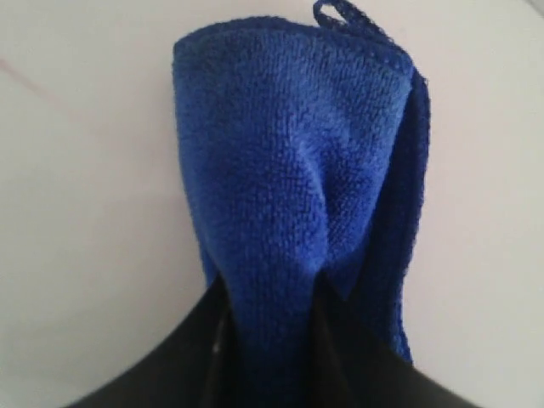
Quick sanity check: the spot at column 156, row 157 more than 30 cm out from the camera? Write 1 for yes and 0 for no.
0
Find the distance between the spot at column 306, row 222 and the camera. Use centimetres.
9.4 cm
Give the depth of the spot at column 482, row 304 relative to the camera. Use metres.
0.160 m
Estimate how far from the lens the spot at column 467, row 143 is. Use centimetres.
16.3 cm
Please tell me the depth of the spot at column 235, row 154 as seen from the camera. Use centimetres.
9.3 cm
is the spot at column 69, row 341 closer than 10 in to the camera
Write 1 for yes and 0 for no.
1
